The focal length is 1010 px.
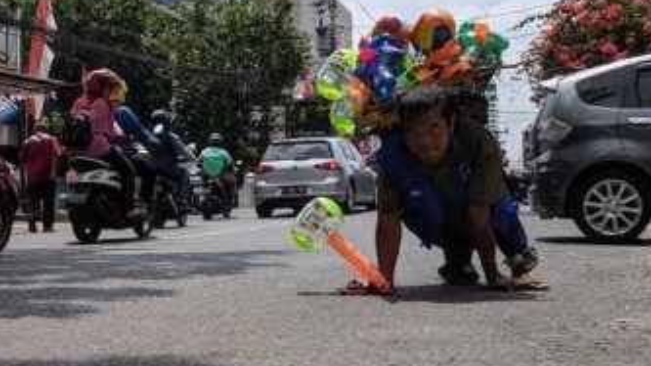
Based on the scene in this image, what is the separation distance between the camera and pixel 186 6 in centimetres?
4132

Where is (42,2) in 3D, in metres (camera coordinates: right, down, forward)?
(-6.56, -4.17, 23.05)

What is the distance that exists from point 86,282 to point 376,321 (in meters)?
2.25

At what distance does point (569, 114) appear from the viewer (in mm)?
9347

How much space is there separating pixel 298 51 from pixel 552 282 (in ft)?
110

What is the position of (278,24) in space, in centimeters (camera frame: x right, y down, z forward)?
(-179, -599, 3837)

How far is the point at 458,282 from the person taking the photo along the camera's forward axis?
6.22 meters

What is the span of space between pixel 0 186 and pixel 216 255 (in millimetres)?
1846

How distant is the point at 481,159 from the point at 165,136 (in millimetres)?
7981

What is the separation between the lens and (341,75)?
5.69m

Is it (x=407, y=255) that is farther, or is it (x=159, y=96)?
(x=159, y=96)

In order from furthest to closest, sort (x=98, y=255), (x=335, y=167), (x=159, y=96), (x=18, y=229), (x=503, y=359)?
1. (x=159, y=96)
2. (x=335, y=167)
3. (x=18, y=229)
4. (x=98, y=255)
5. (x=503, y=359)

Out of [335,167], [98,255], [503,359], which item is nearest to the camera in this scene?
[503,359]

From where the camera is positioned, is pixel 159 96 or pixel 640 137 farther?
pixel 159 96

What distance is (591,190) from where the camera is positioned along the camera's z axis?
9.27 meters

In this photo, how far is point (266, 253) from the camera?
28.1 ft

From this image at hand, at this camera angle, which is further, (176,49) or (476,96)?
(176,49)

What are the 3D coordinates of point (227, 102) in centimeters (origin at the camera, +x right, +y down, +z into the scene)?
(-367, -300, 3778)

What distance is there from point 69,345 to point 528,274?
3.37m

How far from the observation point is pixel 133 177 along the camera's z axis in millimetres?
10412

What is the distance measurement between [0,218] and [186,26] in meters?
30.9

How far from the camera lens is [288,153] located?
63.8 feet

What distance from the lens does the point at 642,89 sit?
9.40m
